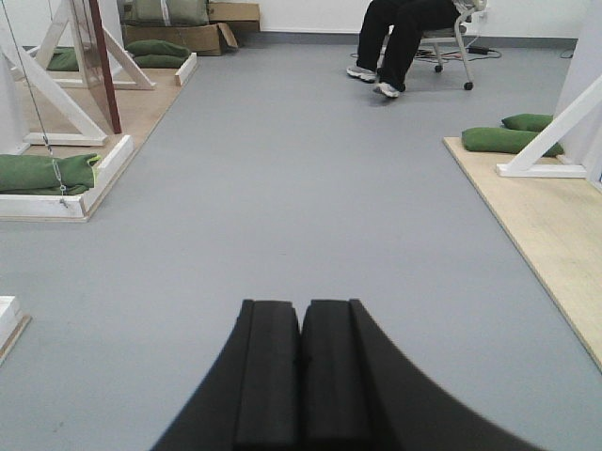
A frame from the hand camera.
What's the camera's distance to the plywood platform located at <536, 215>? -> It's about 1840mm away.
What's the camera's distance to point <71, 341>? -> It's about 1255mm away.
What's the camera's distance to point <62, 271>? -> It's about 1506mm away.
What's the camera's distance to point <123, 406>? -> It's about 1094mm away.
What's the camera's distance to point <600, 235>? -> It's about 1733mm away.
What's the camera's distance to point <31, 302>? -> It's about 1380mm away.
